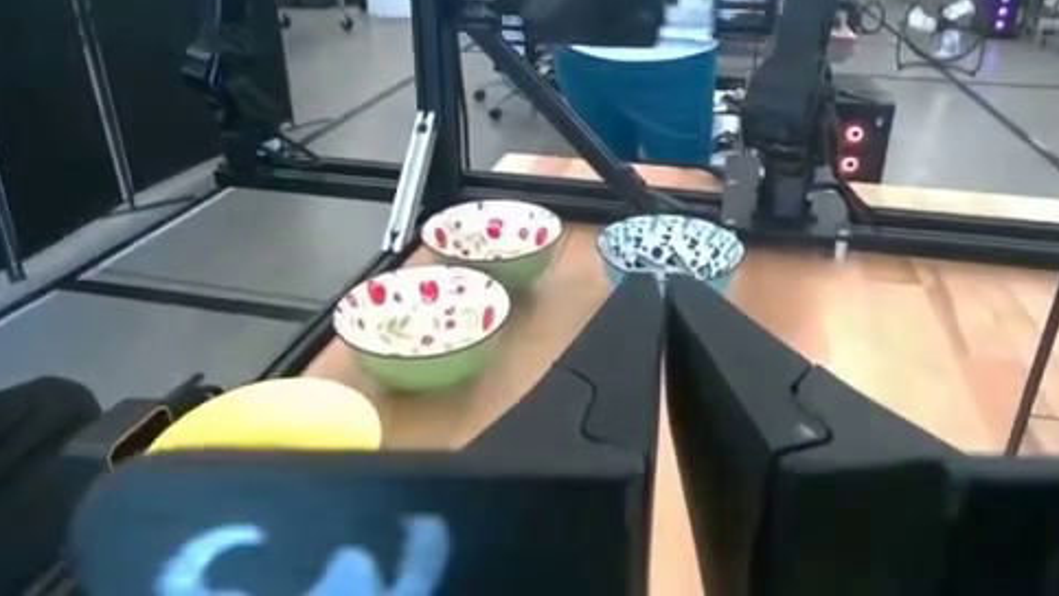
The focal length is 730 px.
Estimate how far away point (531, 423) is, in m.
0.063
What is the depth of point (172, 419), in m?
0.397
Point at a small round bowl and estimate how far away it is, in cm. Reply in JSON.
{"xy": [422, 318], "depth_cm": 54.8}
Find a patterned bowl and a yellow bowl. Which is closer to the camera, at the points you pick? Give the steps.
Patterned bowl: at (661, 246), depth ≈ 65.6 cm
Yellow bowl: at (299, 413), depth ≈ 42.1 cm
Comparison: 42.1 < 65.6
Closer to the camera: yellow bowl
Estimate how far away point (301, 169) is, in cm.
88.0
